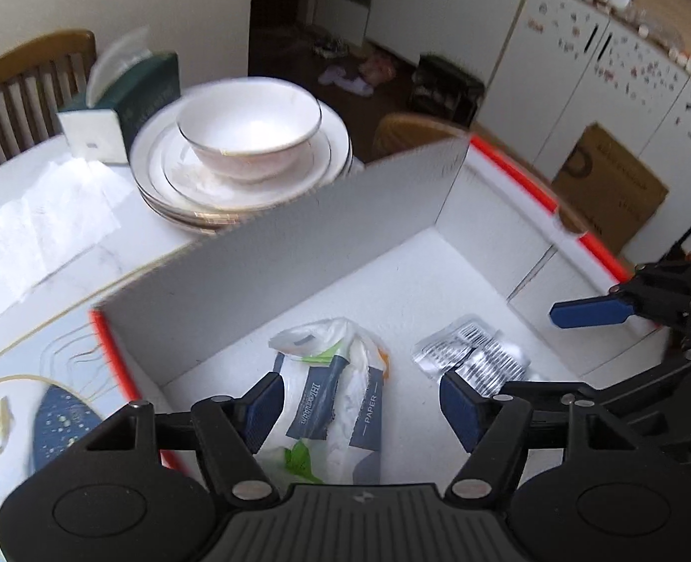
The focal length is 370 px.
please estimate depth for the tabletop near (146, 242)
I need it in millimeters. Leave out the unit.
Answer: 295
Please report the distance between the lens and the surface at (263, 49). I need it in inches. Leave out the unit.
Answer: 85.3
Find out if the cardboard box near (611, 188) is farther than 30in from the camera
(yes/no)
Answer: Yes.
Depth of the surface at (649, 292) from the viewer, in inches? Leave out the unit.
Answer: 6.3
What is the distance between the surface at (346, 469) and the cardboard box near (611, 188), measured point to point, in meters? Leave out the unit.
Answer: 1.603
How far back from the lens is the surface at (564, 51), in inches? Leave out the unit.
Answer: 48.1
